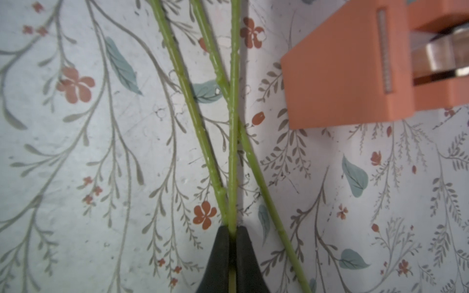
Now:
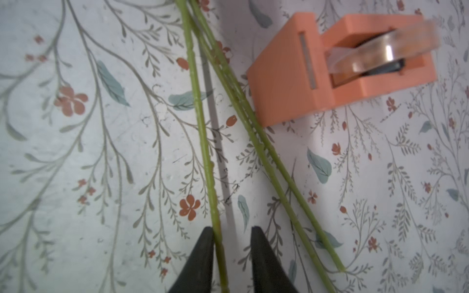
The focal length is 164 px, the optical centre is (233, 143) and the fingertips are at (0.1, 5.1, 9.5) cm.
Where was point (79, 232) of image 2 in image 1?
[85, 234]
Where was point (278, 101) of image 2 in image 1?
[324, 102]
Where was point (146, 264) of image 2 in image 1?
[155, 273]
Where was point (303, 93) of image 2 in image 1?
[371, 96]
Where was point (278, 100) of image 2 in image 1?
[324, 100]
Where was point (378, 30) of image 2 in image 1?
out of view
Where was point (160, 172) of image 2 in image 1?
[174, 173]
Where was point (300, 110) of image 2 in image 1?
[359, 117]
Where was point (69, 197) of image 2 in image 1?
[73, 196]
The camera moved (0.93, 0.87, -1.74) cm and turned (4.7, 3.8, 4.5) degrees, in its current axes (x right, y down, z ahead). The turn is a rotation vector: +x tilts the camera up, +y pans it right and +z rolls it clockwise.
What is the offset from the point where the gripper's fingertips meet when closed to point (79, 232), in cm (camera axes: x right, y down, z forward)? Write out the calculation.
In image 1: (85, 234)
Lens distortion: small
With the camera's turn undone = (85, 234) rotated by (-4.7, -3.8, -4.5) degrees = (64, 273)
Shift in y = 273 - 232 = 41 px
Pixels from centre = 273 - 143 = 130 px
Depth = (focal length * move down - pixels from centre * move ahead) / shift = (164 * 0.87 - 130 * (-1.74)) / 41 = (142.68 - (-226.2)) / 41 = 368.88 / 41 = 9.0 cm
Right of the camera: about -8.4 cm
Down from the camera: about 4.6 cm
From the fingertips = (right, down, depth) - fingertips = (-8.4, 4.6, 9.0) - (0.1, 5.1, 9.5) = (-8.5, -0.5, -0.5) cm
Between the fingers? no
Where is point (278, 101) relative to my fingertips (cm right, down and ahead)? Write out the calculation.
In image 1: (324, 102)
Lens distortion: small
With the camera's turn undone = (324, 102) rotated by (-4.7, -3.8, -4.5) degrees = (306, 111)
Shift in x = 306 - 278 = 28 px
Pixels from centre = 306 - 233 = 73 px
Depth = (focal length * move right - pixels from centre * move ahead) / shift = (164 * 0.93 - 73 * (-1.74)) / 28 = (152.52 - (-127.02)) / 28 = 279.54 / 28 = 10.0 cm
Right of the camera: about 2.8 cm
Down from the camera: about -2.4 cm
From the fingertips = (right, down, depth) - fingertips = (2.8, -2.4, 10.0) - (0.1, 5.1, 9.5) = (2.7, -7.5, 0.5) cm
Between the fingers? no
